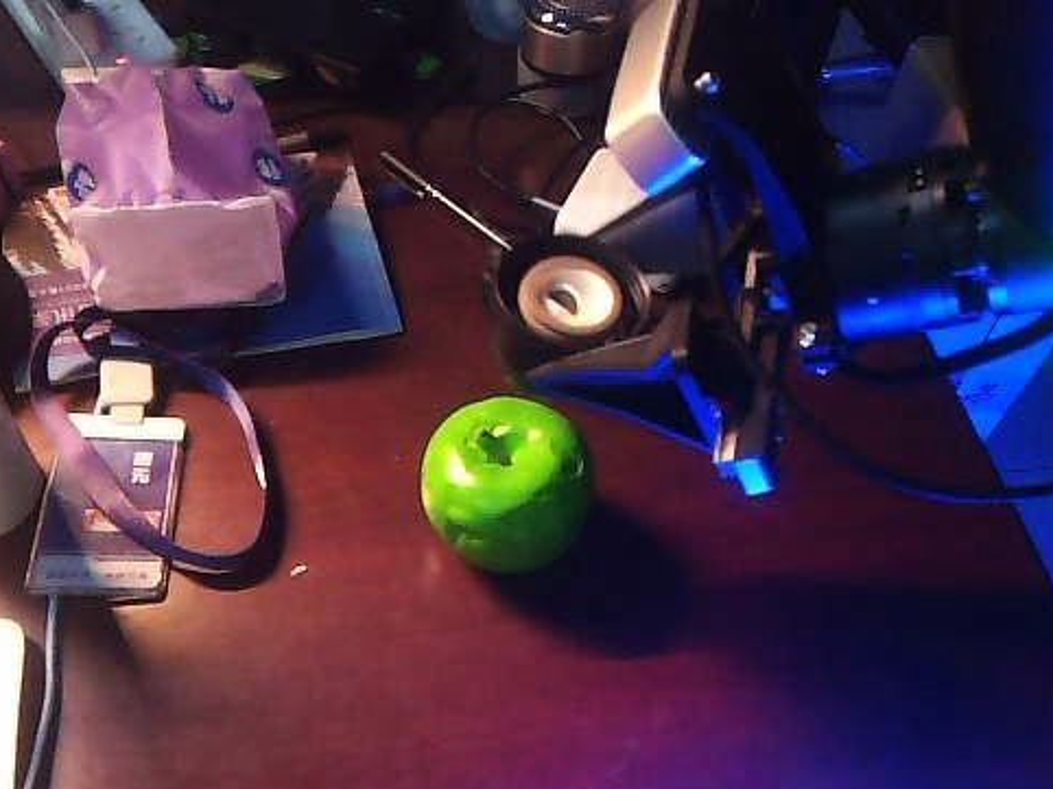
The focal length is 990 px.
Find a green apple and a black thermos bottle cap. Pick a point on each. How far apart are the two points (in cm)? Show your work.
Green apple: pixel (505, 484), depth ≈ 43.6 cm
Black thermos bottle cap: pixel (564, 296), depth ≈ 38.8 cm
Offset in the image plane ≈ 7.5 cm
Depth offset = 43.6 - 38.8 = 4.8 cm
Distance = sqrt(offset in the image plane^2 + depth offset^2) = sqrt(7.5^2 + 4.8^2) = 8.9 cm
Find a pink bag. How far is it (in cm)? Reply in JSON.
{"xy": [175, 184], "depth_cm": 48.9}
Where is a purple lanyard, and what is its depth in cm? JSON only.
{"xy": [110, 514], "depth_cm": 48.0}
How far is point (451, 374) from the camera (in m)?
0.558
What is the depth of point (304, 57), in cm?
65.8
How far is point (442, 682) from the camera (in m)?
0.455
